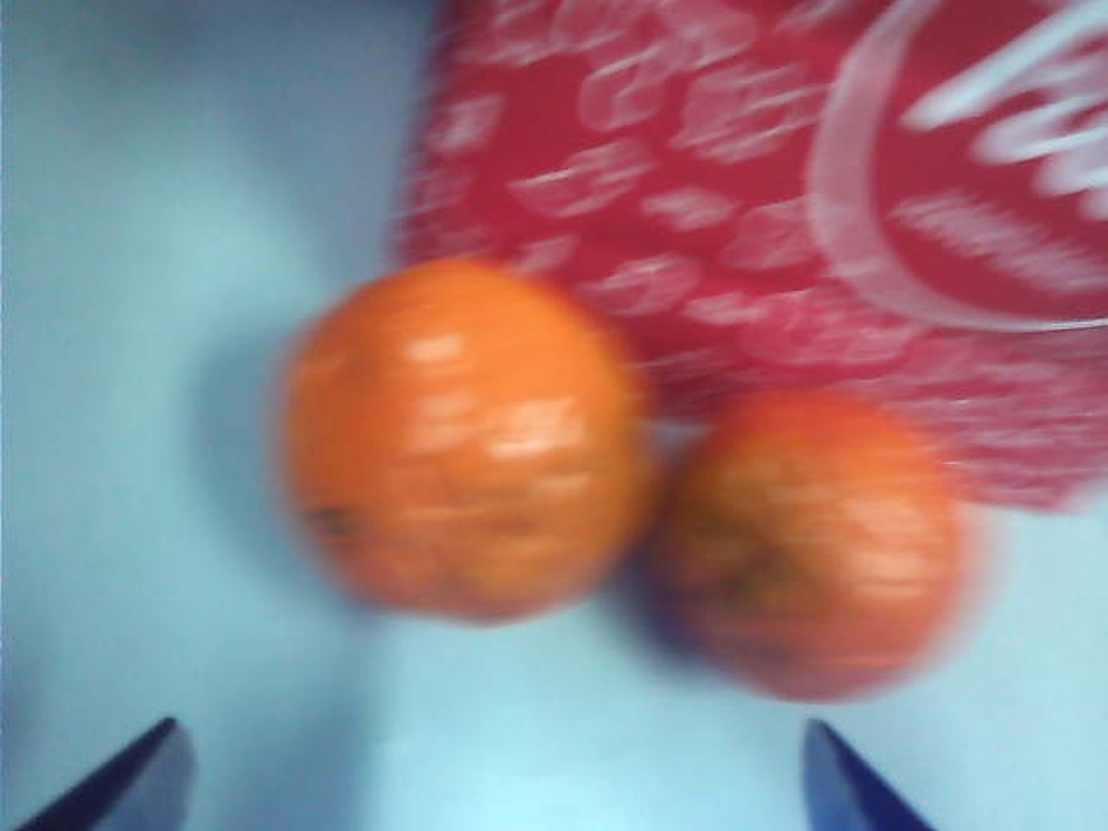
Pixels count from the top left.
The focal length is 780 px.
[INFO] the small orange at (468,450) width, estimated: 7.3 centimetres
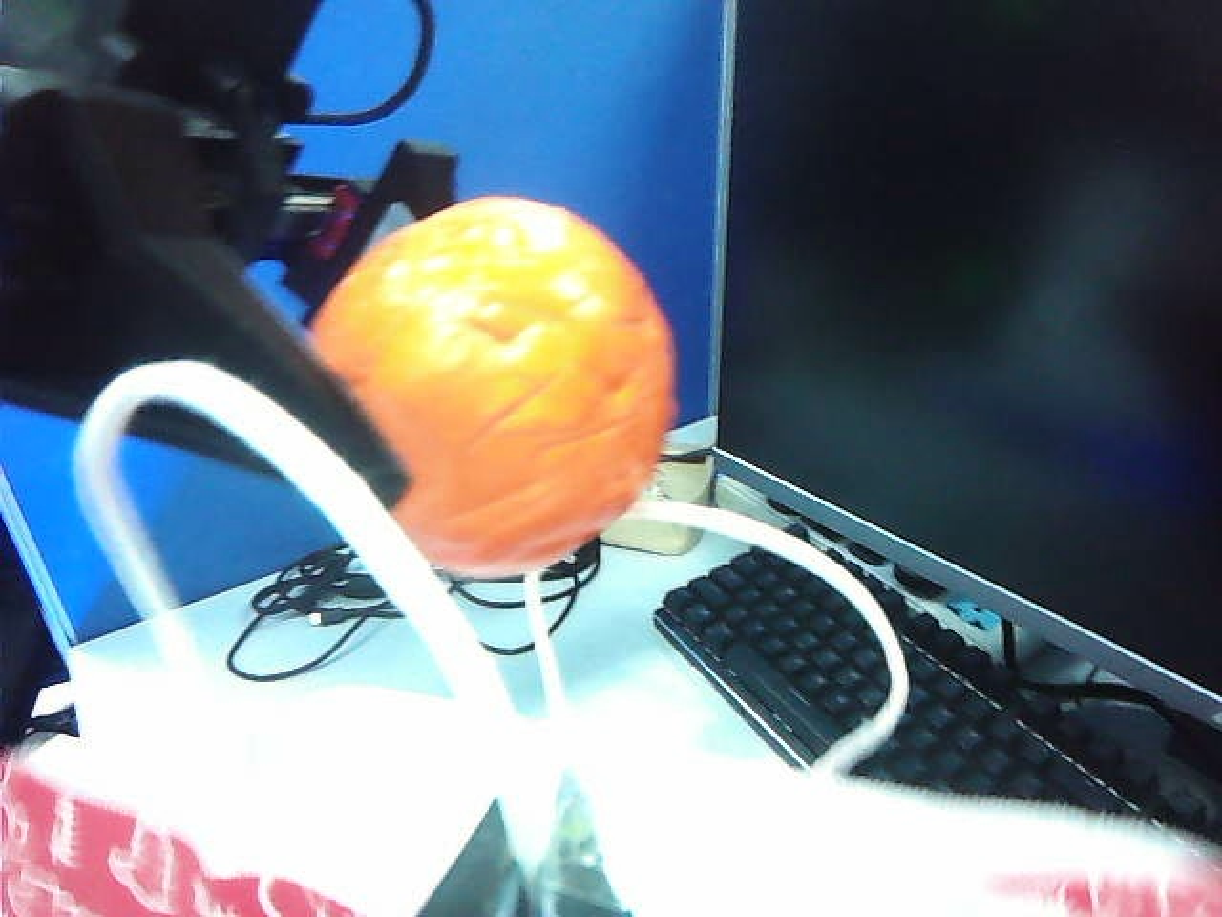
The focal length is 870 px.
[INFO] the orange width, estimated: 5.9 centimetres
